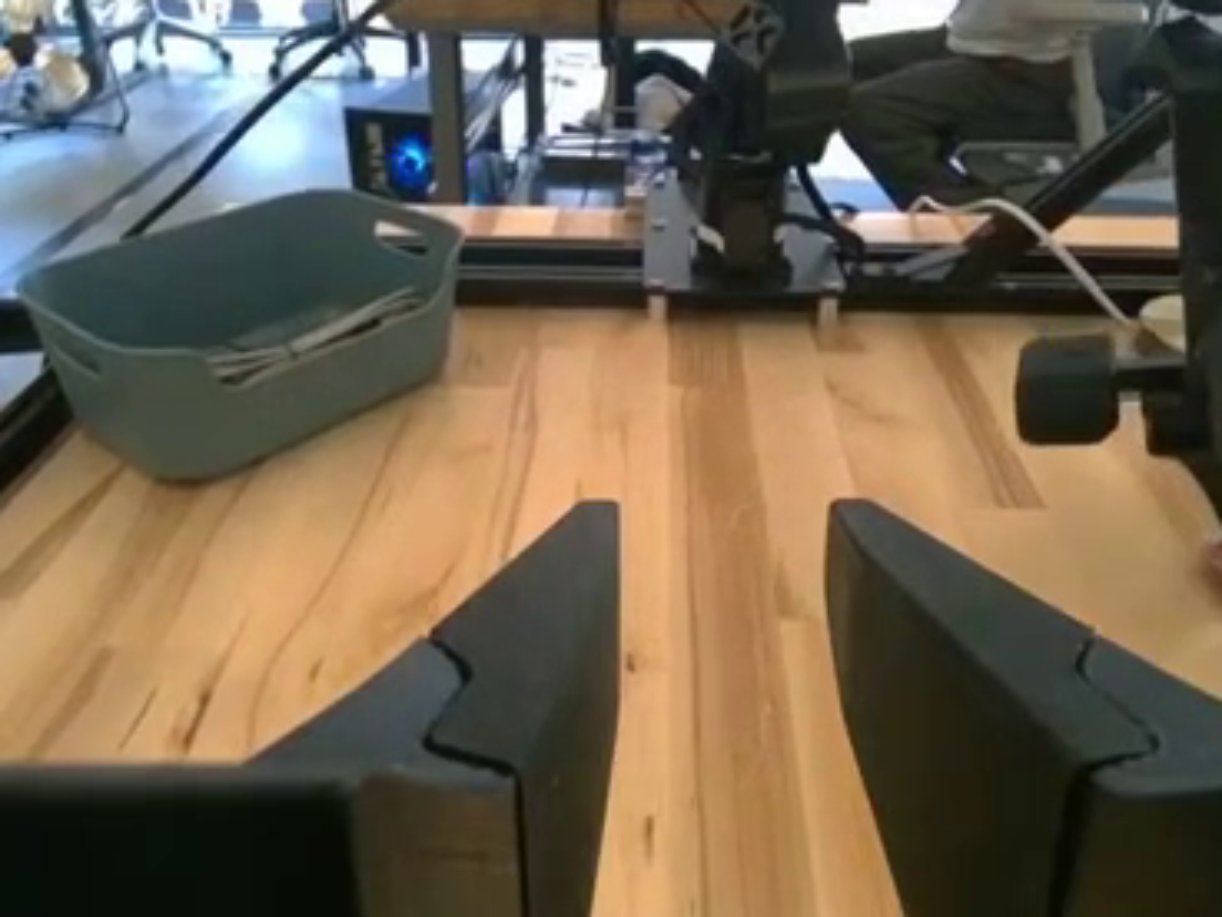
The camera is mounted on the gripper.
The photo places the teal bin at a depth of 49 centimeters.
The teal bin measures 20 centimeters across.
